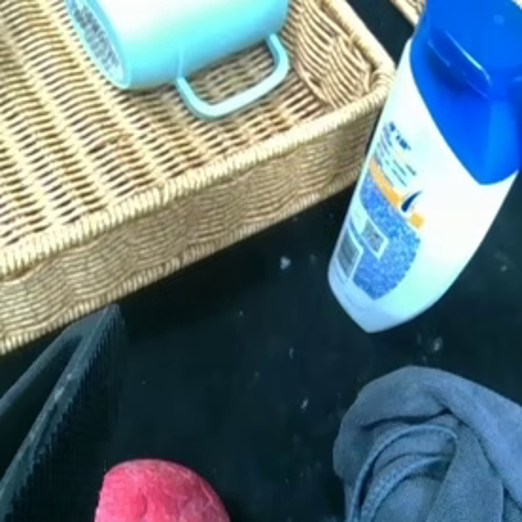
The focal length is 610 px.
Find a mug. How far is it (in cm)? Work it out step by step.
Position in the image: (180, 38)
Edge pixels: (91, 59), (290, 59)
Span in the image = 290 - 91 = 199 px
Real span ≈ 11.0 cm
Distance from the camera = focal length · real span / span in the image = 610 · 11.0 / 199 = 33.7 cm
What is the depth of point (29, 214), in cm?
30.6
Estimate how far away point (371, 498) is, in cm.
23.7
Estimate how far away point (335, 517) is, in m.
0.277
